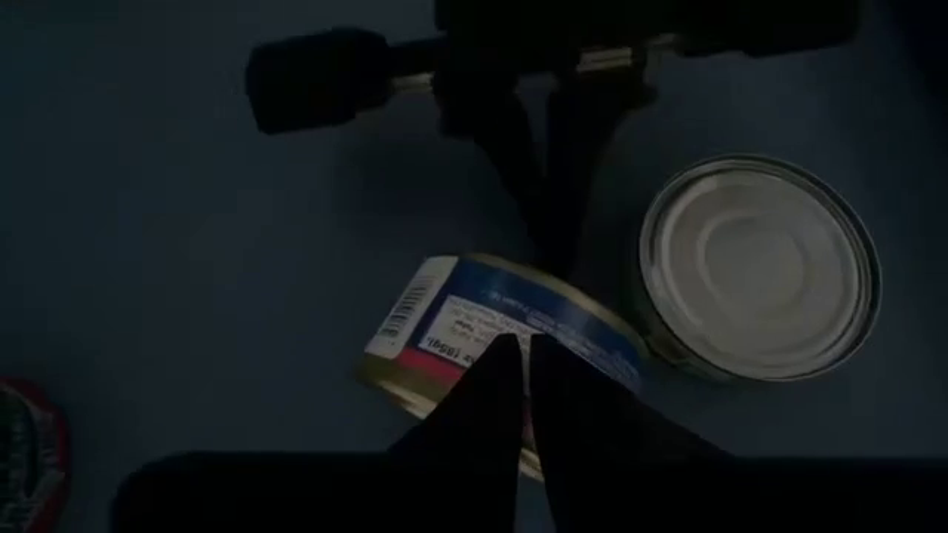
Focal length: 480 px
Prompt: From this photo, how wide is the upright can? Report lengths in millimeters.
Response: 87

Prompt: How far does the upright can lie from the point of view of this shot? Report lengths in millimeters.
Response: 174

